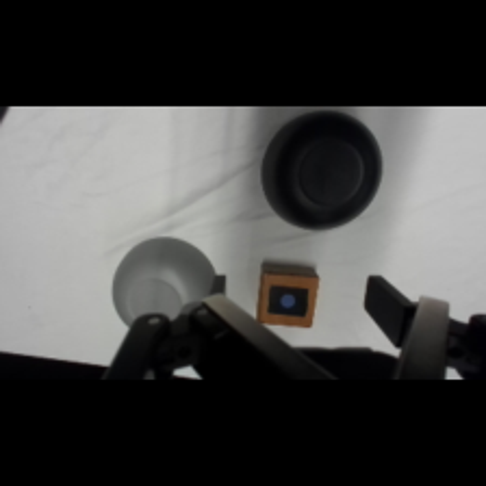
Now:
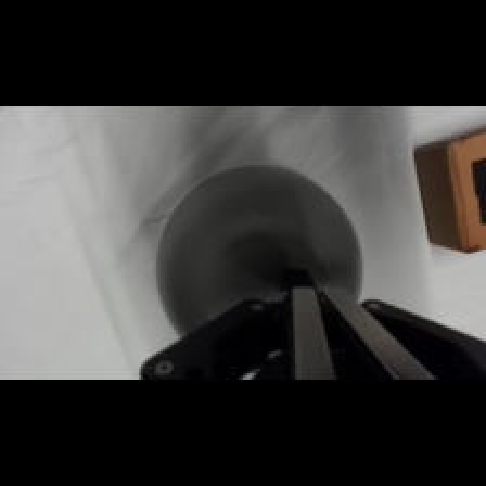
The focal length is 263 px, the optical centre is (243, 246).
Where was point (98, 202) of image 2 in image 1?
[102, 228]
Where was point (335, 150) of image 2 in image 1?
[223, 250]
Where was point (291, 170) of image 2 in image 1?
[200, 251]
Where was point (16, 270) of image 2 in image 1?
[50, 241]
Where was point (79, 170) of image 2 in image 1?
[99, 210]
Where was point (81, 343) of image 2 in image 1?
[67, 288]
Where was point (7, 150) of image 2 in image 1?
[70, 189]
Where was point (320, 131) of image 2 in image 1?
[219, 239]
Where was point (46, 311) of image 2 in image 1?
[57, 266]
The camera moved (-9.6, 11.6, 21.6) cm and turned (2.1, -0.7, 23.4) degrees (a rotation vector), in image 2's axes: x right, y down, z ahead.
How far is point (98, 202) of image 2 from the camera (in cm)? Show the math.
In image 1: (102, 228)
Lens distortion: small
Corrected for the turn = (102, 228) rotated by (-2.1, 0.7, -23.4) degrees = (112, 294)
Parallax in y = 294 - 202 = 92 px
Pixels from centre = 294 - 246 = 48 px
Depth = (focal length × move down - pixels from centre × move ahead) / parallax = (263 × 11.6 - 48 × 21.6) / 92 = (3050.8 - 1036.8) / 92 = 2014 / 92 = 21.9 cm
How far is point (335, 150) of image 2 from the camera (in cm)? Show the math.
In image 1: (223, 250)
Lens distortion: small
Corrected for the turn = (223, 250) rotated by (-2.1, 0.7, -23.4) degrees = (231, 266)
Parallax in y = 266 - 150 = 116 px
Pixels from centre = 266 - 246 = 20 px
Depth = (focal length × move down - pixels from centre × move ahead) / parallax = (263 × 11.6 - 20 × 21.6) / 116 = (3050.8 - 432) / 116 = 2618.8 / 116 = 22.6 cm
